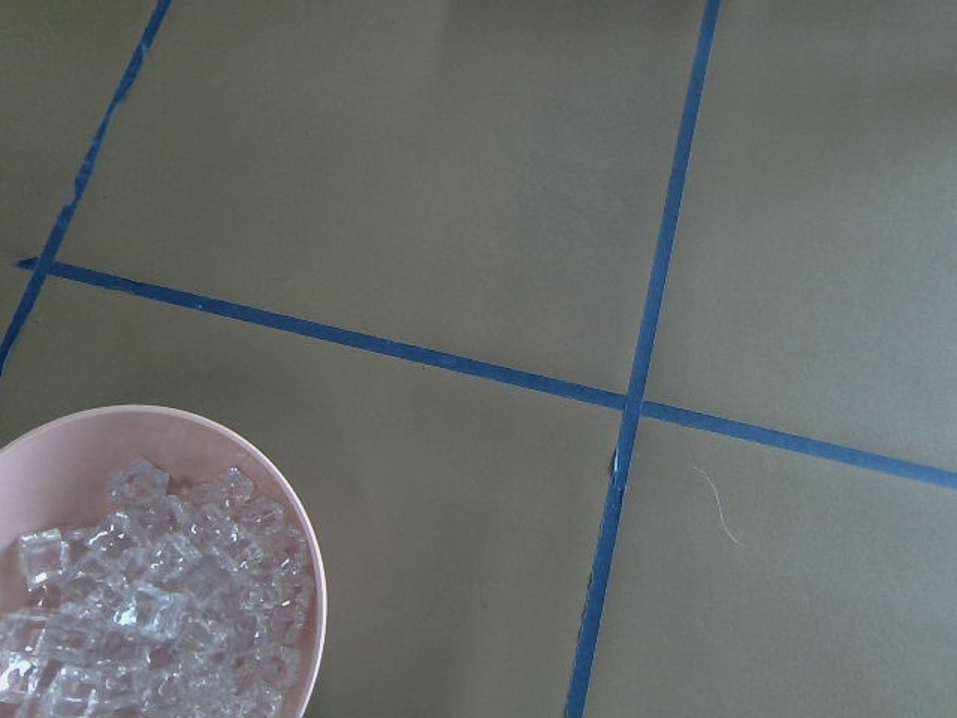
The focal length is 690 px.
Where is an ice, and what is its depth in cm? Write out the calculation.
Pixel: (41, 549)
Edge pixels: (37, 533), (47, 580)
Apparent span = √((47 − 37)² + (580 − 533)²) = 48 px
Physical span ≈ 2.6 cm
Depth = focal length × physical span ÷ apparent span = 690 × 2.6 ÷ 48 = 37.4 cm
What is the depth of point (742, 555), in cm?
41.1
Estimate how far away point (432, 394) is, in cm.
43.9
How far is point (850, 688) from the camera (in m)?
0.392
